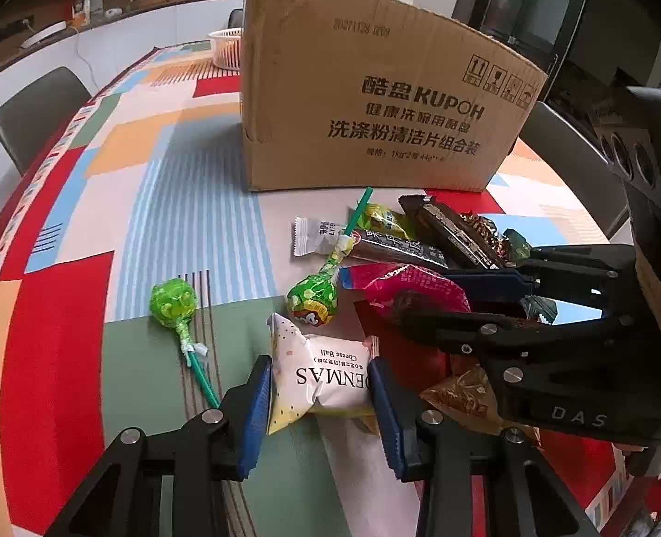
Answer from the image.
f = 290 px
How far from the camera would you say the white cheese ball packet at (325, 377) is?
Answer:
around 9.8cm
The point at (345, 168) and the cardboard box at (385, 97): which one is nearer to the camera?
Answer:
the cardboard box at (385, 97)
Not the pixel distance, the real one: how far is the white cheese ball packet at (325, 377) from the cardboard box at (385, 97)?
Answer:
around 16.5cm
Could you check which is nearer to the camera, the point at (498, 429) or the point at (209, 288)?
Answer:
the point at (498, 429)
